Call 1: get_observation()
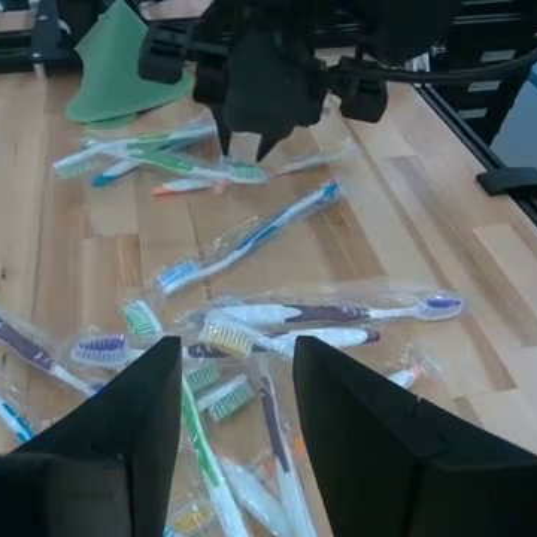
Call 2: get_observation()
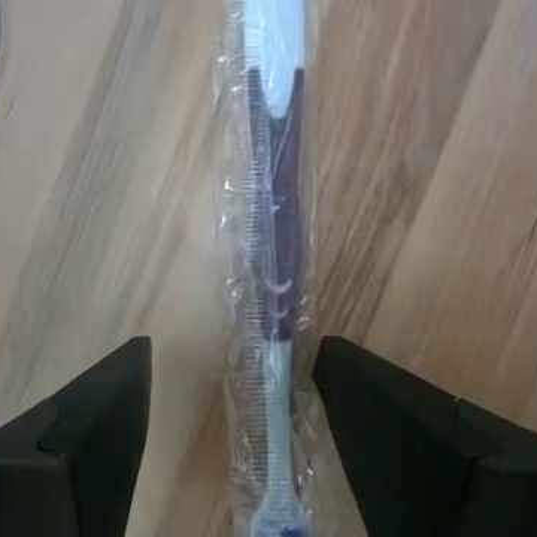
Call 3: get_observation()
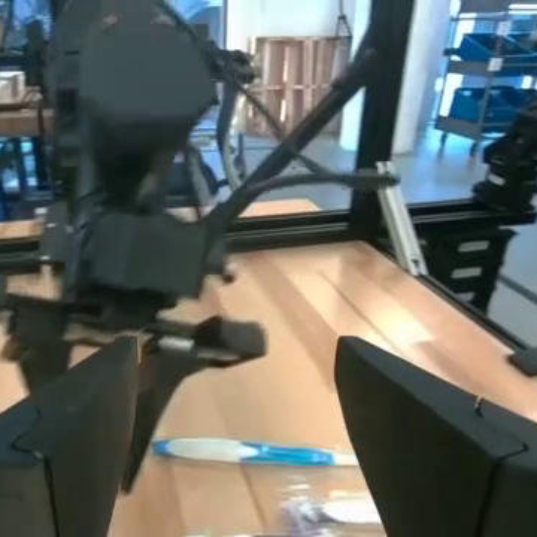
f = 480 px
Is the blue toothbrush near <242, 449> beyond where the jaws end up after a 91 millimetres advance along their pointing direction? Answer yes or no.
yes
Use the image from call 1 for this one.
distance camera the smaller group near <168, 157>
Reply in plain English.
Its depth is about 447 millimetres.
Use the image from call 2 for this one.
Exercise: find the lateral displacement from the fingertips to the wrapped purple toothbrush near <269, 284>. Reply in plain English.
Probably 4 millimetres to the right.
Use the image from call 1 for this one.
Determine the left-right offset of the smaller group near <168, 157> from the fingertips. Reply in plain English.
Roughly 43 millimetres to the left.
